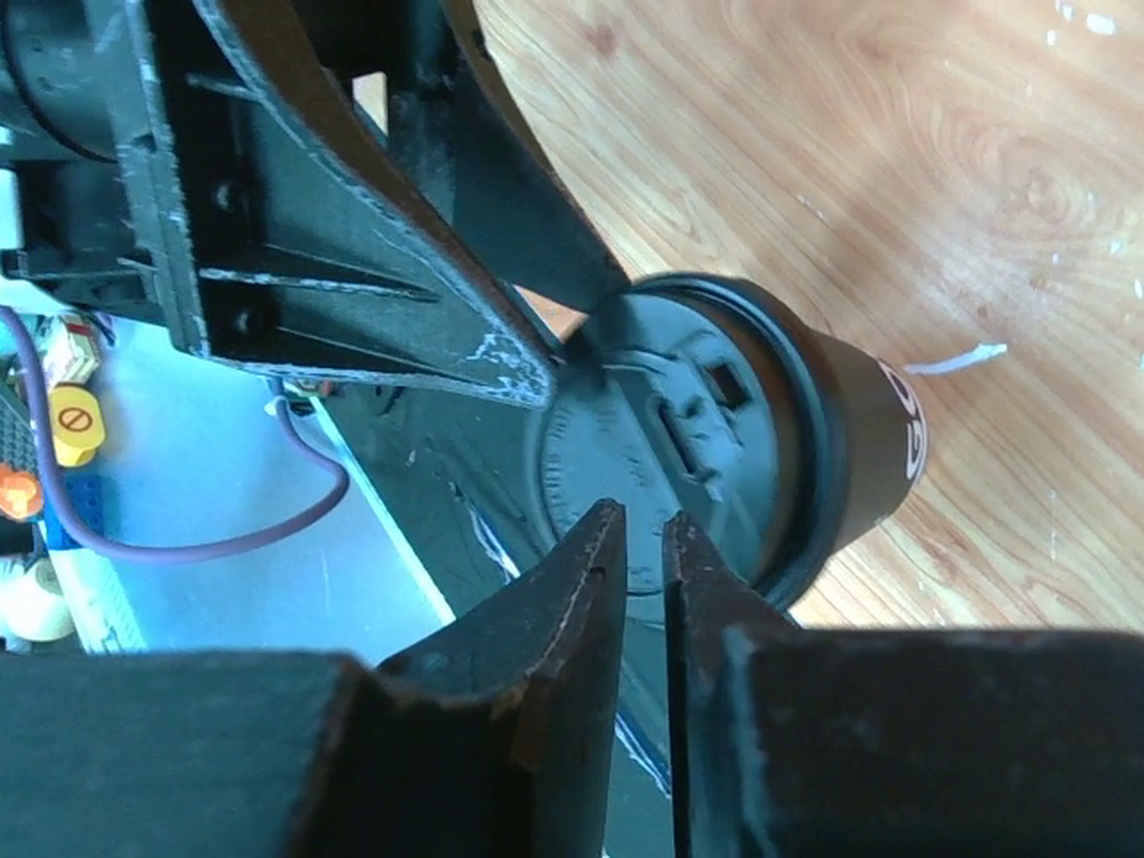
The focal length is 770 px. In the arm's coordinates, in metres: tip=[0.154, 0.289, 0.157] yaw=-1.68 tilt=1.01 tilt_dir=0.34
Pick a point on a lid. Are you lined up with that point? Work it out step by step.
Lid: pixel (674, 440)
Spot straight below the gripper: (896, 472)
Gap right in the image ≈ -0.010 m
Gap up in the image ≈ 0.014 m
Image right, in the arm's axes = (cos(yaw), sin(yaw)) = (cos(-1.68), sin(-1.68)) = (-0.109, -0.994)
Image up, in the arm's axes = (-sin(yaw), cos(yaw)) = (0.994, -0.109)
Move = gap right × image right + gap up × image up = -0.010 × (-0.109, -0.994) + 0.014 × (0.994, -0.109) = (0.015, 0.008) m
Goal = tip + move = (0.154, 0.289) + (0.015, 0.008) = (0.169, 0.297) m
Distance to move = √(0.015² + 0.008²) = 0.017 m
Lined up (within 0.02 m)? 0.017 < 0.02, so yes
